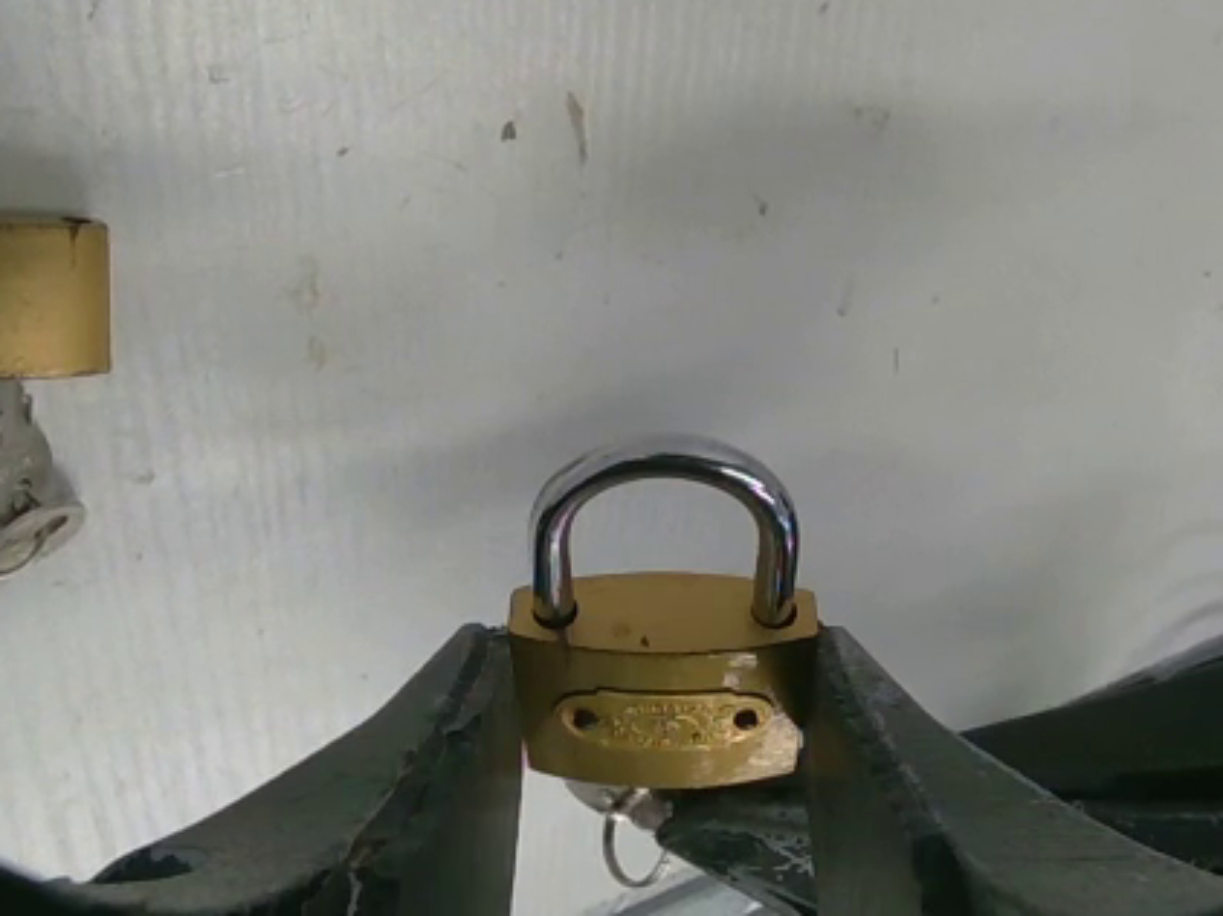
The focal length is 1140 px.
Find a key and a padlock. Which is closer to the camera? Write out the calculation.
Key: at (44, 529), depth ≈ 20.6 cm
Padlock: at (662, 679), depth ≈ 13.3 cm
Depths: 13.3 < 20.6
Closer: padlock
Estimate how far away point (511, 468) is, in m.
0.27
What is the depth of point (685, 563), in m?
0.32
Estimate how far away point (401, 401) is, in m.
0.24
